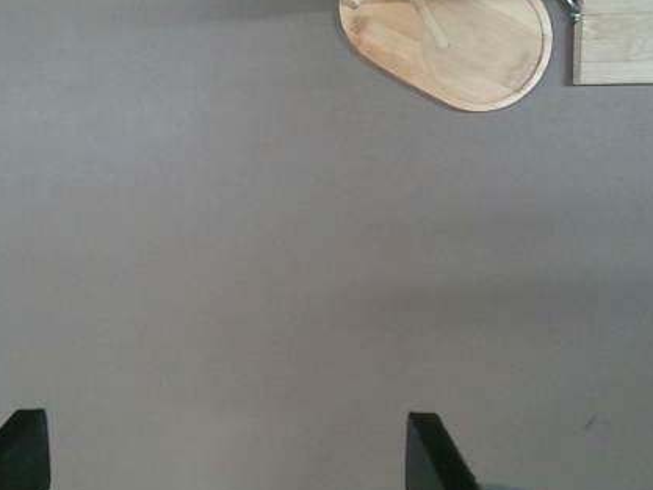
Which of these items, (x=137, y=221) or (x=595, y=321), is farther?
(x=595, y=321)

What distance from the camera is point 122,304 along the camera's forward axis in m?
0.645

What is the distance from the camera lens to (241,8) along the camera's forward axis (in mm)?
605

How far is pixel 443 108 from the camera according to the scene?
24.86 inches

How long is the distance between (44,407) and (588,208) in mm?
625

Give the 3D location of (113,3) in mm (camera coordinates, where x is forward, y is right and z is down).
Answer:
(597, -220, -250)

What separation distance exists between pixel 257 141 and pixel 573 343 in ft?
1.305

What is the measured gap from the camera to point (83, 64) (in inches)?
23.81

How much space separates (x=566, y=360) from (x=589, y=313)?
0.056 metres

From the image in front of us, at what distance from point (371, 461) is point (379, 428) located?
3.9cm

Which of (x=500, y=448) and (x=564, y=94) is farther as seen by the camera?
(x=500, y=448)

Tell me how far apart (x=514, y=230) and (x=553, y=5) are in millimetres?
230

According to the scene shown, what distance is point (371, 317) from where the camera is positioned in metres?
0.661

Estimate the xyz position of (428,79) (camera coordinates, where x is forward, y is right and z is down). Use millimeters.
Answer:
(619, 101, -168)

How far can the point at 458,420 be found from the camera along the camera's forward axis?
68.3 cm

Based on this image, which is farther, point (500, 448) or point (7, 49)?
point (500, 448)

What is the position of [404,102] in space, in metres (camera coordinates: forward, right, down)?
(0.628, 0.079, -0.147)

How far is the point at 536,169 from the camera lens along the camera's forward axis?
25.43 inches

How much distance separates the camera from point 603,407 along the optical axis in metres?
0.689

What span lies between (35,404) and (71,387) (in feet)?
0.155

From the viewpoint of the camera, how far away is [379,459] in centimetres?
68.6
